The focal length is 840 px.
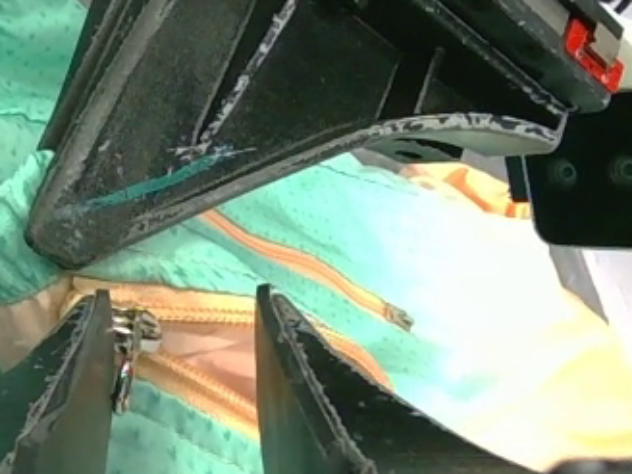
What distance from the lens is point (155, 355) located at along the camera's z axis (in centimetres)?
16.7

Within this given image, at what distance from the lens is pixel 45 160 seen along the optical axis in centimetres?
14.9

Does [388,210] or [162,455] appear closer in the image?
[162,455]

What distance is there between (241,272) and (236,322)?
14mm

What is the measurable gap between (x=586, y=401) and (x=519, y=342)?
111mm

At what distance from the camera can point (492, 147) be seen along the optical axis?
20.3cm

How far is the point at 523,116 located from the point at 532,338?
0.31 metres

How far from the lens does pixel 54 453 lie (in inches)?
3.35

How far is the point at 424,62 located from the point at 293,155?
0.124 feet

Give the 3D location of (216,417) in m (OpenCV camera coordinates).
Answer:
(-0.021, 0.038, 0.176)

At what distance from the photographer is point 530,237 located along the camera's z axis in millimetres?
503

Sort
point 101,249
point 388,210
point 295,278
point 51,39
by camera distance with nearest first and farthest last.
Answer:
point 101,249
point 51,39
point 295,278
point 388,210

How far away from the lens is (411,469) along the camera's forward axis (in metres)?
0.08

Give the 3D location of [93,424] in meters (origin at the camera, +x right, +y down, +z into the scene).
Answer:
(-0.032, 0.027, 0.116)

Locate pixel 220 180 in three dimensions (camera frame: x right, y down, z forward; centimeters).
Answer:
(-1.9, -1.1, 16.2)

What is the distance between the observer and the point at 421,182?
46.6cm

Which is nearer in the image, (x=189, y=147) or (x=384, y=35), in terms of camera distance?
(x=189, y=147)

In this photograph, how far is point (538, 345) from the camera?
1.608ft

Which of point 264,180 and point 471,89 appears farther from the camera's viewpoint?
point 471,89

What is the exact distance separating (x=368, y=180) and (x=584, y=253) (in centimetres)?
47.2

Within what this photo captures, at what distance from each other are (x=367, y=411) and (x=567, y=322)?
45.3cm

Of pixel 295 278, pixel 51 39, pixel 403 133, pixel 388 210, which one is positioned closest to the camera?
pixel 403 133

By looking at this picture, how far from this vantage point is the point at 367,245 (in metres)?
0.42
